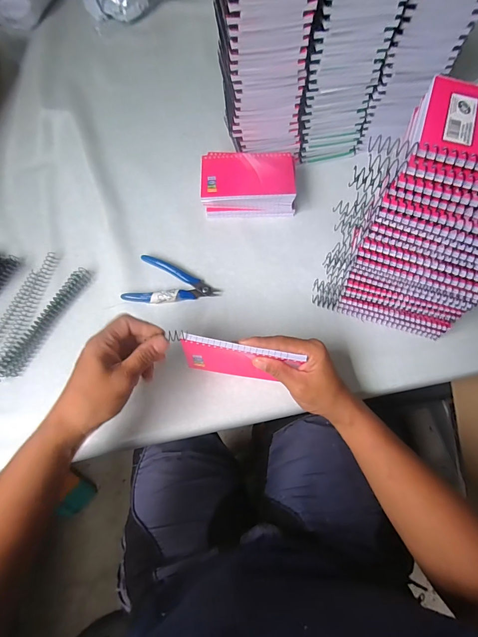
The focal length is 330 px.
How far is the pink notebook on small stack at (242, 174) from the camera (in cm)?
46.9
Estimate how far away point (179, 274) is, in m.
0.439
